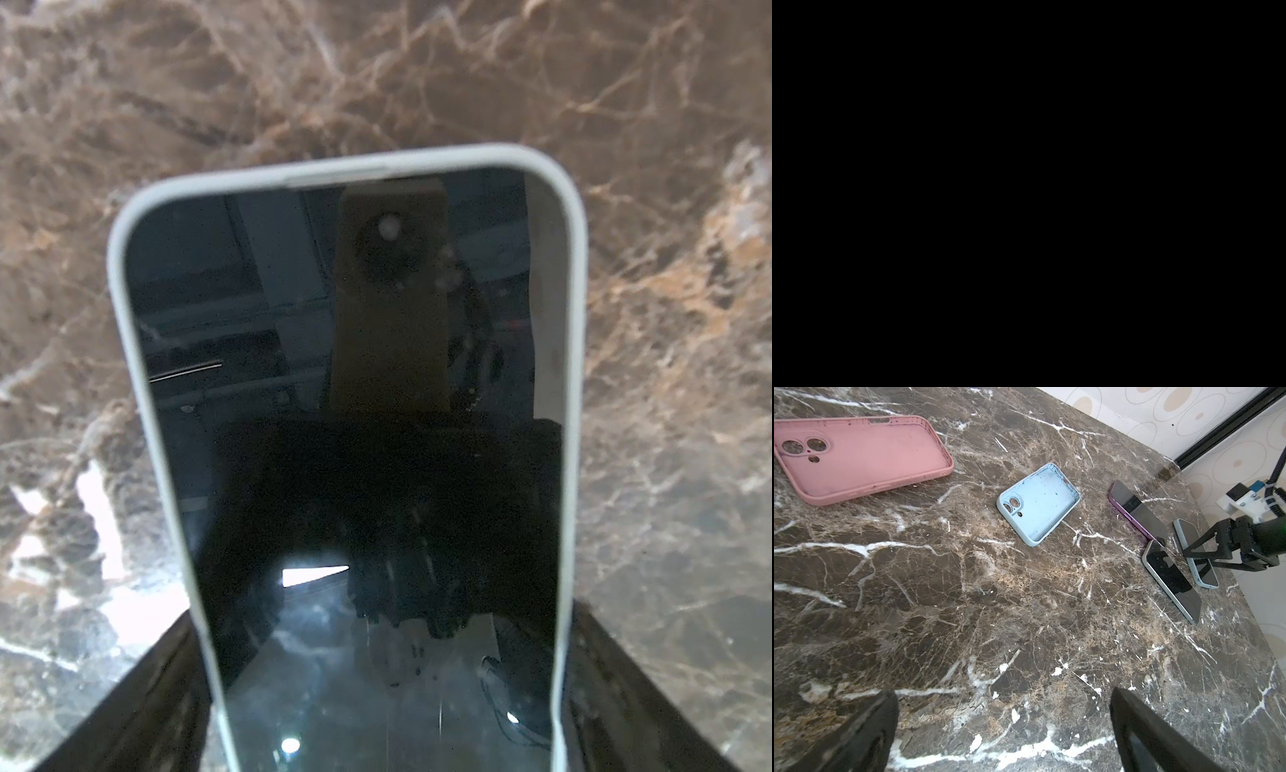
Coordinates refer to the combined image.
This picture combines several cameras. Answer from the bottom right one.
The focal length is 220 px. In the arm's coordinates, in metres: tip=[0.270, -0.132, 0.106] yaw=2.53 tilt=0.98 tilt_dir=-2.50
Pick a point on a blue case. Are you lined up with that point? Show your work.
Blue case: pixel (1040, 501)
Where the gripper would land, going straight down: (951, 698)
Offset right in the image ≈ 0.101 m
Offset up in the image ≈ 0.230 m
Image right, in the arm's axes = (cos(yaw), sin(yaw)) = (cos(2.53), sin(2.53)) = (-0.819, 0.574)
Image up, in the arm's axes = (-sin(yaw), cos(yaw)) = (-0.574, -0.819)
Move = offset right × image right + offset up × image up = 0.101 × (-0.819, 0.574) + 0.230 × (-0.574, -0.819) = (-0.215, -0.130) m
Goal = tip + move = (0.270, -0.132) + (-0.215, -0.130) = (0.055, -0.262) m
Distance to move = √((-0.215)² + (-0.130)²) = 0.251 m
Lined up (within 0.02 m)? 0.251 ≥ 0.02, so no
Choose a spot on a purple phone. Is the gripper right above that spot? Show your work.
Purple phone: pixel (1135, 510)
Where the gripper would land, going straight down: (951, 698)
Offset right in the image ≈ 0.321 m
Offset up in the image ≈ 0.293 m
Image right, in the arm's axes = (cos(yaw), sin(yaw)) = (cos(2.53), sin(2.53)) = (-0.819, 0.574)
Image up, in the arm's axes = (-sin(yaw), cos(yaw)) = (-0.574, -0.819)
Move = offset right × image right + offset up × image up = 0.321 × (-0.819, 0.574) + 0.293 × (-0.574, -0.819) = (-0.431, -0.056) m
Goal = tip + move = (0.270, -0.132) + (-0.431, -0.056) = (-0.161, -0.188) m
Distance to move = √((-0.431)² + (-0.056)²) = 0.435 m
Lined up (within 0.02 m)? 0.435 ≥ 0.02, so no
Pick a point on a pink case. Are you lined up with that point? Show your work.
Pink case: pixel (860, 456)
Where the gripper would land, going straight down: (951, 698)
Offset right in the image ≈ -0.110 m
Offset up in the image ≈ 0.197 m
Image right, in the arm's axes = (cos(yaw), sin(yaw)) = (cos(2.53), sin(2.53)) = (-0.819, 0.574)
Image up, in the arm's axes = (-sin(yaw), cos(yaw)) = (-0.574, -0.819)
Move = offset right × image right + offset up × image up = -0.110 × (-0.819, 0.574) + 0.197 × (-0.574, -0.819) = (-0.023, -0.224) m
Goal = tip + move = (0.270, -0.132) + (-0.023, -0.224) = (0.247, -0.356) m
Distance to move = √((-0.023)² + (-0.224)²) = 0.225 m
Lined up (within 0.02 m)? 0.225 ≥ 0.02, so no
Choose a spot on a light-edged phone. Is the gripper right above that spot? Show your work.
Light-edged phone: pixel (1172, 580)
Where the gripper would land, going straight down: (951, 698)
Offset right in the image ≈ 0.371 m
Offset up in the image ≈ 0.165 m
Image right, in the arm's axes = (cos(yaw), sin(yaw)) = (cos(2.53), sin(2.53)) = (-0.819, 0.574)
Image up, in the arm's axes = (-sin(yaw), cos(yaw)) = (-0.574, -0.819)
Move = offset right × image right + offset up × image up = 0.371 × (-0.819, 0.574) + 0.165 × (-0.574, -0.819) = (-0.399, 0.078) m
Goal = tip + move = (0.270, -0.132) + (-0.399, 0.078) = (-0.129, -0.054) m
Distance to move = √((-0.399)² + 0.078²) = 0.407 m
Lined up (within 0.02 m)? 0.407 ≥ 0.02, so no
